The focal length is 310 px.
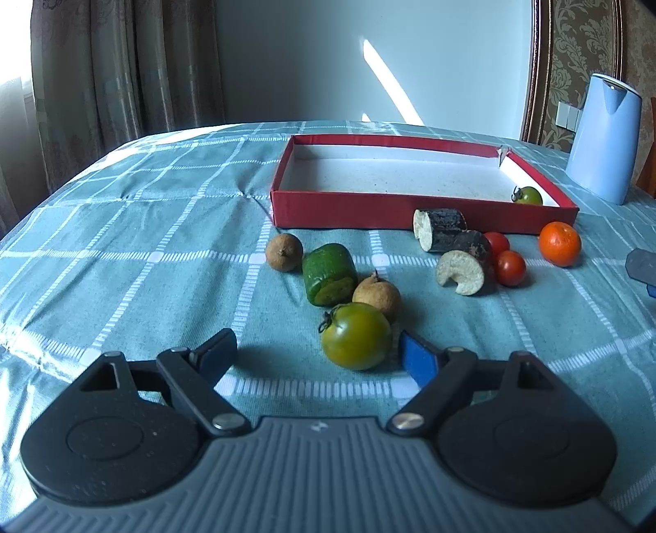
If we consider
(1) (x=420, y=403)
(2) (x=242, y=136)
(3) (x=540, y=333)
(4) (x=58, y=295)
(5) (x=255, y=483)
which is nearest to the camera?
(5) (x=255, y=483)

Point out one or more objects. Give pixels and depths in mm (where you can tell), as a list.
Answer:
- large green tomato [356,336]: 135 mm
- checked cloth [122,245]: 240 mm
- blue kettle [604,140]
- orange [559,244]: 203 mm
- red tray [345,211]: 241 mm

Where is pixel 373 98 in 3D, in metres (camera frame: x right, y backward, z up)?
(0.206, -1.020, 0.604)

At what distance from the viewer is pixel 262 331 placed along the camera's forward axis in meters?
0.170

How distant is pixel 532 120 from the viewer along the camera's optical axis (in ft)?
2.526

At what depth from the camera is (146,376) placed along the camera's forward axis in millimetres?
87

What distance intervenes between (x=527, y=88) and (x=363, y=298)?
1.064 meters

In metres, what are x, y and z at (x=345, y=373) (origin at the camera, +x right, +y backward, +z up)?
(0.014, -0.147, -0.057)

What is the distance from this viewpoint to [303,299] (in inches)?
7.53

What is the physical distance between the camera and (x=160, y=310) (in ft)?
0.584

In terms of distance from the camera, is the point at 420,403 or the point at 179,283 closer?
the point at 420,403

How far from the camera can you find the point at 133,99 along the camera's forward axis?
72.2 cm

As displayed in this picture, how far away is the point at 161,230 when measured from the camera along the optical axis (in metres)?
0.256

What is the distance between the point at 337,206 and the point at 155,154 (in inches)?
15.64

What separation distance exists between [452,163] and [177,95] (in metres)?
1.062

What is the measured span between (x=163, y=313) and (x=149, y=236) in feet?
0.353

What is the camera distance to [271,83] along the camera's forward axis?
42.57 inches

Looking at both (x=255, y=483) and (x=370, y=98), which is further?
(x=370, y=98)
